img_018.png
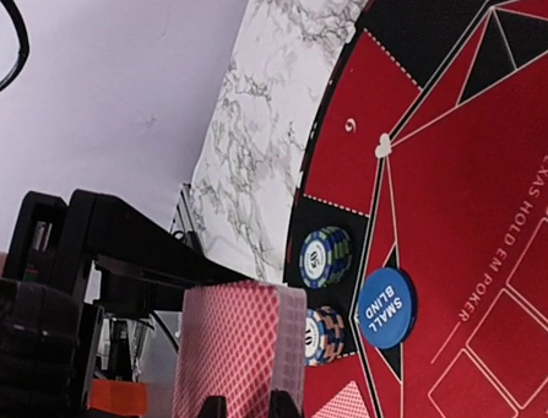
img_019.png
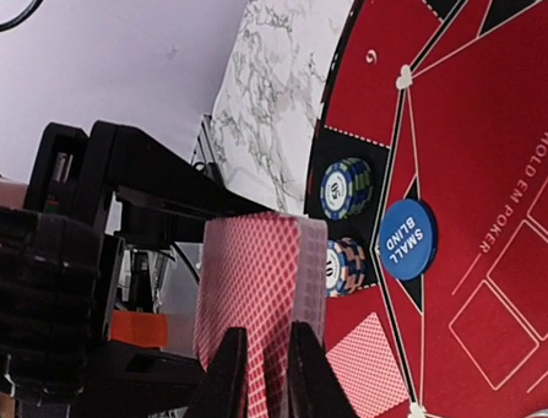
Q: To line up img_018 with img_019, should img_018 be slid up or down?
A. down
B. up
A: B
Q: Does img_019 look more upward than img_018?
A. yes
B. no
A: B
